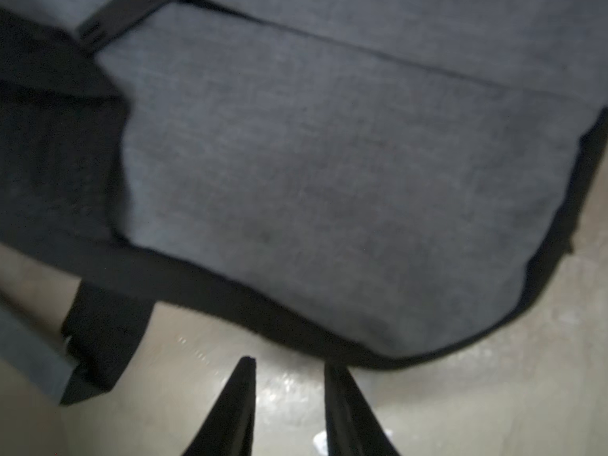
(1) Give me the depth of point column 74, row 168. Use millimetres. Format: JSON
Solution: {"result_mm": 71}
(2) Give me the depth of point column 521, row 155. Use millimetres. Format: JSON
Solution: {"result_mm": 88}
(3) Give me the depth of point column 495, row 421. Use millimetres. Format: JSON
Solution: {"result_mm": 104}
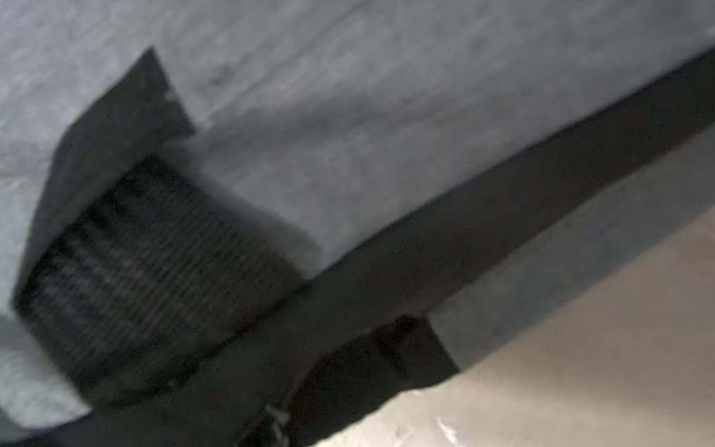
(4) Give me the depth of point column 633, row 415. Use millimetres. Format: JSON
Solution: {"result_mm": 135}
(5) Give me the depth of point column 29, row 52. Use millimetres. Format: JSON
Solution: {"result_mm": 76}
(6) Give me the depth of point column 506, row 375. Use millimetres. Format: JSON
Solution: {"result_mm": 139}
